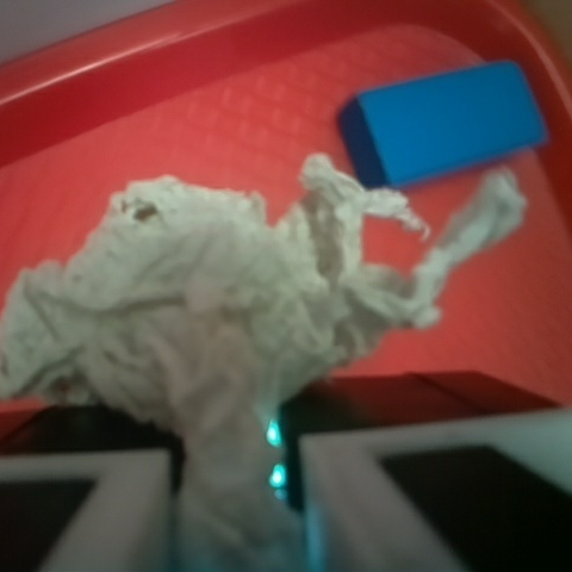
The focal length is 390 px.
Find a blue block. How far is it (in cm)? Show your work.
Pixel: (443, 119)
Opposite edges: (430, 77), (453, 172)
Size in the image = sqrt((453 - 430)^2 + (172 - 77)^2) = 98 px
Real size: about 2.9 cm
Depth = focal length * real size / size in the image = 390 * 2.9 / 98 = 11.5 cm
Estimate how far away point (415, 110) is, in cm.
11.1
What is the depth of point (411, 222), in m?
0.123
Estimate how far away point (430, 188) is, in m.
0.125
